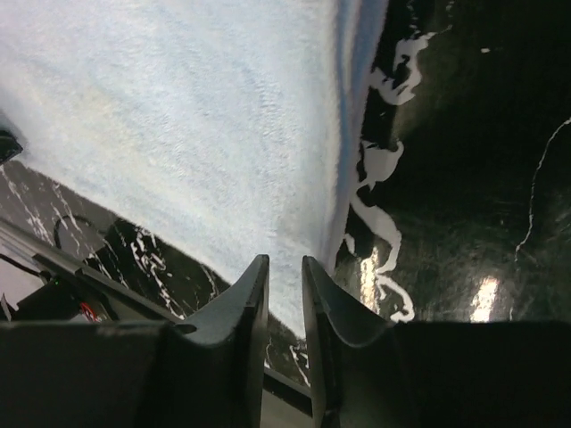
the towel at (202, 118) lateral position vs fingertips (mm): 39 left
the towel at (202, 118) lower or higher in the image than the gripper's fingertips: higher
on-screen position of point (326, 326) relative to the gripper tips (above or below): below
